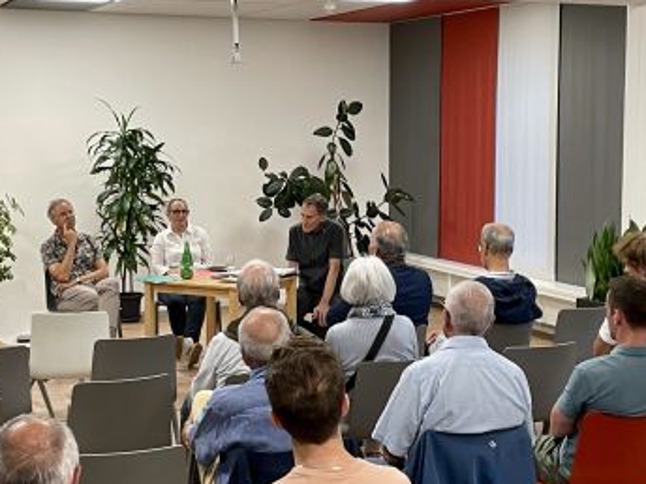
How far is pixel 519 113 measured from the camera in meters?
10.6

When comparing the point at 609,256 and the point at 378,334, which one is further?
the point at 609,256

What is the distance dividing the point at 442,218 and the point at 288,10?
2521 mm

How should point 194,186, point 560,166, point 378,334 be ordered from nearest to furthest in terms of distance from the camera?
point 378,334, point 560,166, point 194,186

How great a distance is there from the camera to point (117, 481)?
366 cm

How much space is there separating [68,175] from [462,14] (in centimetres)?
400

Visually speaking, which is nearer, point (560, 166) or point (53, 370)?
point (53, 370)

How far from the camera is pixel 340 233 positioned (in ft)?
27.3

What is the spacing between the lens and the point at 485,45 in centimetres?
1111

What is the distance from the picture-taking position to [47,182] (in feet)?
37.7

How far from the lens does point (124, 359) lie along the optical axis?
19.2 feet

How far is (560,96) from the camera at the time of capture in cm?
1010

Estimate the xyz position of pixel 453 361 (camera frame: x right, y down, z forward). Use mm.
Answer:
(413, 378, 3869)

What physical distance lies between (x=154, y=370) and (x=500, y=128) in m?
5.80

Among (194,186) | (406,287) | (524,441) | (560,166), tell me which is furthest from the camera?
(194,186)

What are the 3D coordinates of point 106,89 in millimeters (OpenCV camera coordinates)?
(-2061, -1454, 11641)

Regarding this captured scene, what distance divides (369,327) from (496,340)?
1095 millimetres

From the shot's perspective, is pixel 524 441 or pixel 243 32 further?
pixel 243 32

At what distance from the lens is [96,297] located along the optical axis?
8.78 metres

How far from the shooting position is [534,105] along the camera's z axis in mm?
10461

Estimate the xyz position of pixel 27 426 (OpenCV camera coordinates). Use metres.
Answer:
(-0.62, 0.39, 2.56)

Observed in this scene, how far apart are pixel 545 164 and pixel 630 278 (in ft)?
20.0

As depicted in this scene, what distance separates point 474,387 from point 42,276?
8.37 metres
